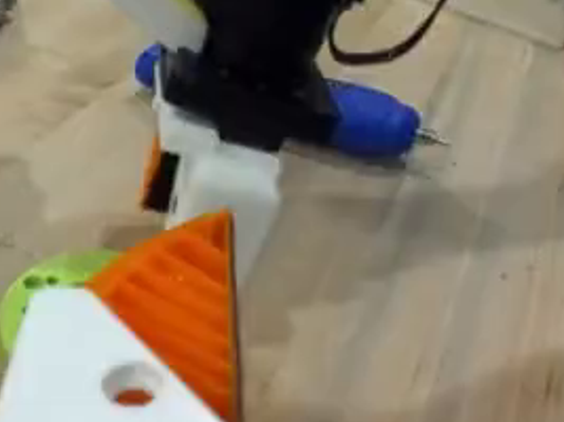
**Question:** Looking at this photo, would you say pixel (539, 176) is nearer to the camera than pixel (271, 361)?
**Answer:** No

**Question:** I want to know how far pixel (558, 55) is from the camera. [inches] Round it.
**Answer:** 29in

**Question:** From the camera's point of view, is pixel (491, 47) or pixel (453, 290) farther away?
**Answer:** Pixel (491, 47)

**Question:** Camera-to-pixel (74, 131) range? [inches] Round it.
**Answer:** 20in

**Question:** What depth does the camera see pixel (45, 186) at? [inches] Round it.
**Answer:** 18in

